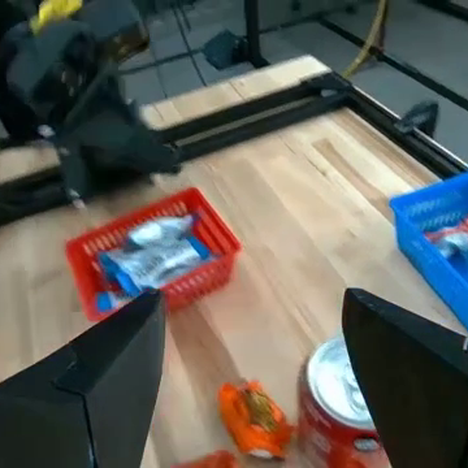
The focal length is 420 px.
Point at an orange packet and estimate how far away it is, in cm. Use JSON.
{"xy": [254, 416], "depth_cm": 31.9}
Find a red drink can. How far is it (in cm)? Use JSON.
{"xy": [339, 443], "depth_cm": 22.7}
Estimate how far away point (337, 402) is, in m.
0.225
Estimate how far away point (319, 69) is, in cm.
72.3
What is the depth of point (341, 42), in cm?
273.9
